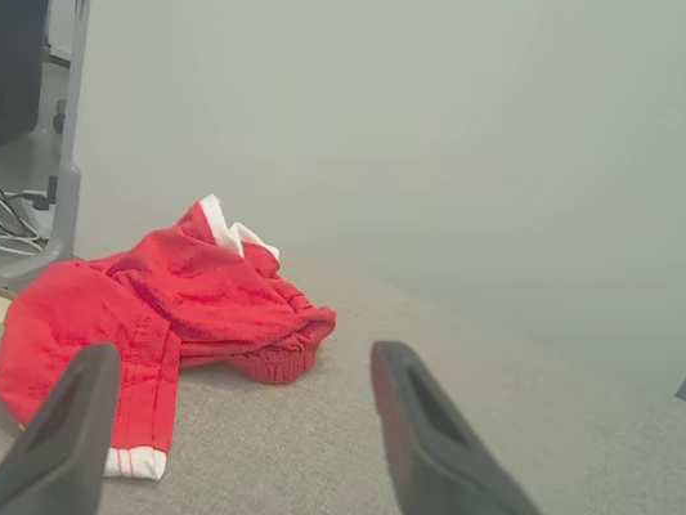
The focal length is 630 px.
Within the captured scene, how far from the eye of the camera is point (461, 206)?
0.862 meters

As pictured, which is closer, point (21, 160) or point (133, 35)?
point (133, 35)

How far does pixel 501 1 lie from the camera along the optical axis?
0.782m

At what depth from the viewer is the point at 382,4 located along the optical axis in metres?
0.827

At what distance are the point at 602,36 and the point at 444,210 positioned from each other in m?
0.267

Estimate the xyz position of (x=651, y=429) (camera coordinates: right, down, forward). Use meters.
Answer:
(0.197, 0.112, 0.436)

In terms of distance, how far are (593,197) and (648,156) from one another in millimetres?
71

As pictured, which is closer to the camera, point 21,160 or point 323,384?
point 323,384

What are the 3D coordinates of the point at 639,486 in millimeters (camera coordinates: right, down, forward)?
(160, 126, 368)

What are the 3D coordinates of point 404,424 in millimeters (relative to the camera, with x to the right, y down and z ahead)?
(8, 23, 88)

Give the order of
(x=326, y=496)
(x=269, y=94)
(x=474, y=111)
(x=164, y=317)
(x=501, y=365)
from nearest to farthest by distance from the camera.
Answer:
(x=326, y=496)
(x=164, y=317)
(x=501, y=365)
(x=474, y=111)
(x=269, y=94)

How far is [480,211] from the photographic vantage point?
85.5cm

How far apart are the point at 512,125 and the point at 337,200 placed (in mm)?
249

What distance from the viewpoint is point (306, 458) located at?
31.3 cm

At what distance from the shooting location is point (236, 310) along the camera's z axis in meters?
0.355

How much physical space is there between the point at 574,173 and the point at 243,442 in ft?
2.030

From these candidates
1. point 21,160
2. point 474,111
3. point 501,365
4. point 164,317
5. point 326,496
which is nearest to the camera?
point 326,496

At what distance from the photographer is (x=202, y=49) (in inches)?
36.54

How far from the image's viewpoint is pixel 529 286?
857 millimetres

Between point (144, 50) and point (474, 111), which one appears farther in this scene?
point (144, 50)

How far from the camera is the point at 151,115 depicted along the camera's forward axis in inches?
38.90

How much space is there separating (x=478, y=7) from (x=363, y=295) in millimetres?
449

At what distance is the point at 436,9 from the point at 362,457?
0.637 m
